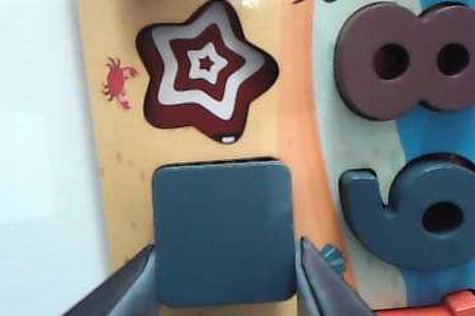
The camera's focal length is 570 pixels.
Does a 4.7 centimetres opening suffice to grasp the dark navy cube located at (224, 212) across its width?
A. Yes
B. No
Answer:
A. Yes
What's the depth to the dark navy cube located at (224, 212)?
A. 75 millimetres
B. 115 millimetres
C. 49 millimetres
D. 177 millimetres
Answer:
B. 115 millimetres
